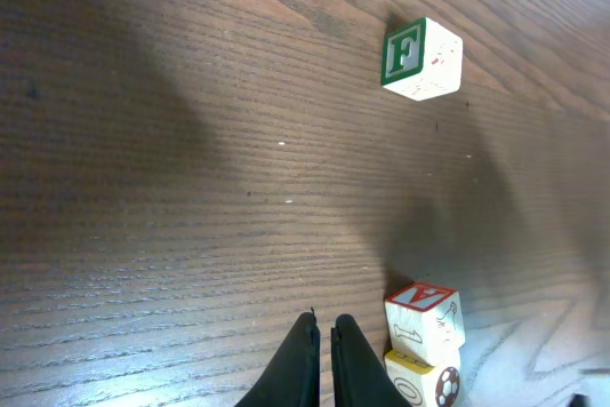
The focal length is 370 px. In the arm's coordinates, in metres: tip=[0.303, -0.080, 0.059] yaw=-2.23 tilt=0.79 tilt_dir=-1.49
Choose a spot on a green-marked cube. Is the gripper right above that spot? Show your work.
Green-marked cube: at (423, 48)
Spot straight below the gripper: (218, 289)
Gap right in the image ≈ 0.088 m
Gap up in the image ≈ 0.114 m
Image right, in the arm's axes = (cos(yaw), sin(yaw)) = (cos(-2.23), sin(-2.23)) = (-0.612, -0.790)
Image up, in the arm's axes = (-sin(yaw), cos(yaw)) = (0.790, -0.612)
Move = gap right × image right + gap up × image up = 0.088 × (-0.612, -0.790) + 0.114 × (0.790, -0.612) = (0.036, -0.139) m
New position = tip + move = (0.303, -0.080) + (0.036, -0.139) = (0.339, -0.219) m
Distance to move = √(0.036² + (-0.139)²) = 0.144 m
Lined up (within 0.02 m)? 0.144 ≥ 0.02, so no
